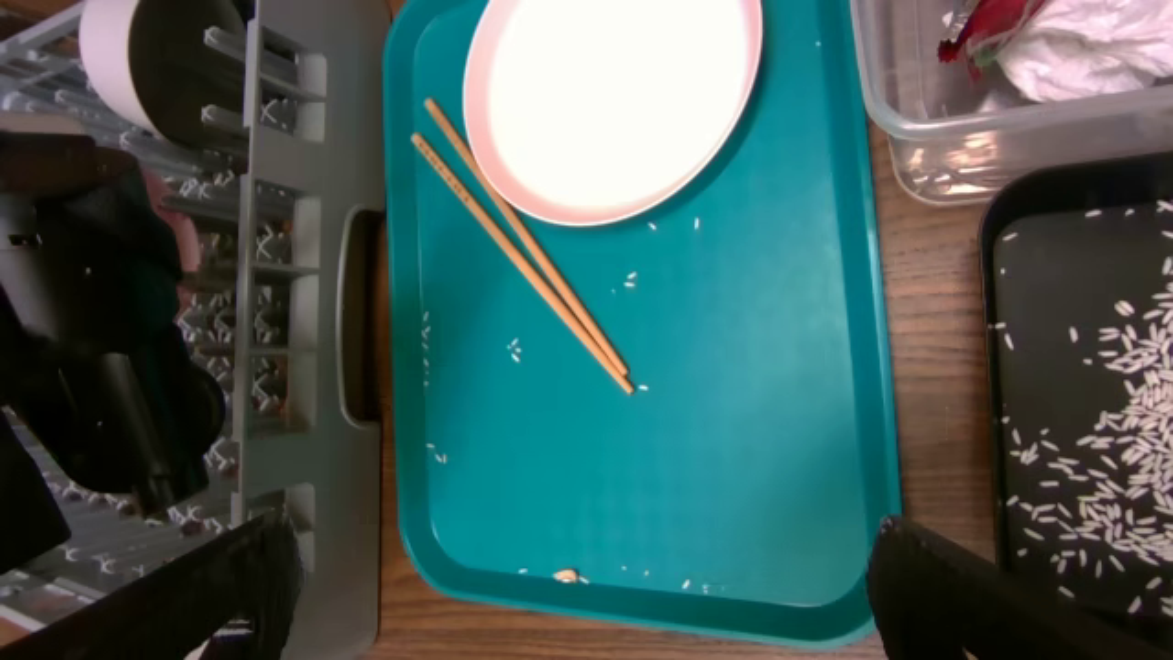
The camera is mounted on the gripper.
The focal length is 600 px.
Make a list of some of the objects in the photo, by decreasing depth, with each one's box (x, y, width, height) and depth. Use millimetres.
- gray dish rack: [0, 0, 389, 658]; 379 mm
- white oval plate: [464, 0, 298, 226]; 362 mm
- teal tray: [385, 0, 515, 647]; 309 mm
- black tray: [979, 154, 194, 495]; 251 mm
- white crumpled plastic: [997, 0, 176, 101]; 232 mm
- clear plastic container: [850, 0, 323, 204]; 199 mm

